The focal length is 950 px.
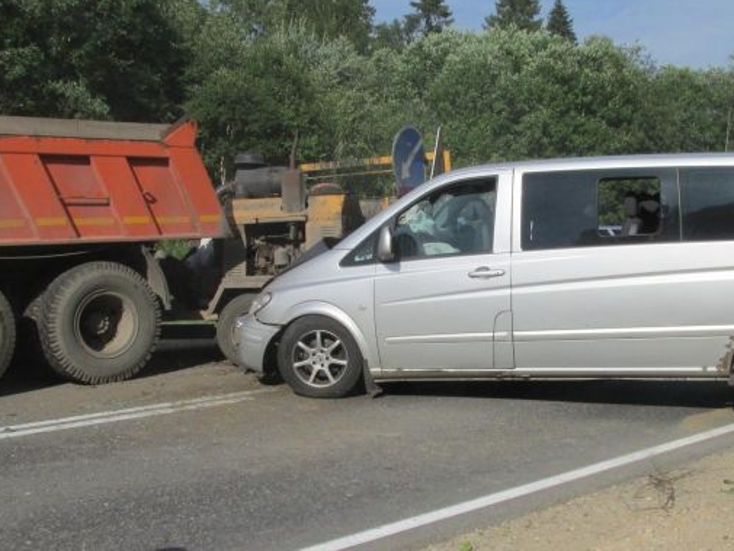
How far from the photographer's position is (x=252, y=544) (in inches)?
183

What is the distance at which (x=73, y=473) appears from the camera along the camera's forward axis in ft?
19.6

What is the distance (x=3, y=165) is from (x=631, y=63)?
51.6 meters

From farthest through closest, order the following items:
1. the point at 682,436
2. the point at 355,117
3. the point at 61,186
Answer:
1. the point at 355,117
2. the point at 61,186
3. the point at 682,436

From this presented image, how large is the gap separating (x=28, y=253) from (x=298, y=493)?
4657 millimetres

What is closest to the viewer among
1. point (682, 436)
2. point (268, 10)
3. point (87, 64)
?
point (682, 436)

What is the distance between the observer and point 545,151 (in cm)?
4544

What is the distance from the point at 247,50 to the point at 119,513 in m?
30.2

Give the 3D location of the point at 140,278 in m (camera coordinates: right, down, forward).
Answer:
(-2.17, 0.03, 9.33)

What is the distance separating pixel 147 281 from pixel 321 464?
420 centimetres

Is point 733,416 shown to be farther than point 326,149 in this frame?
No

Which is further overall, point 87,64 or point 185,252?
point 87,64

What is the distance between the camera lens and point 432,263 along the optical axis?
7392 millimetres

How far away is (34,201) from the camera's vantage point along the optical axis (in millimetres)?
8744

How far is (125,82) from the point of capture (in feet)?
93.8

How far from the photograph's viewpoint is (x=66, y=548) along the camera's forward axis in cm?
469

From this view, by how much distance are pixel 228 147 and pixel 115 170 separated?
20.1 m

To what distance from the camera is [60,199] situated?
890 cm

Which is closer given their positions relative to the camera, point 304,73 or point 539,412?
point 539,412

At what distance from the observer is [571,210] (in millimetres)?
7106

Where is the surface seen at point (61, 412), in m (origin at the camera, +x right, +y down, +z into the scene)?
(-2.45, 1.10, 7.85)

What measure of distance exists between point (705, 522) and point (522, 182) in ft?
10.8

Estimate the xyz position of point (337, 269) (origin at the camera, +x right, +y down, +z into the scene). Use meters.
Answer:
(-0.23, -0.05, 7.72)
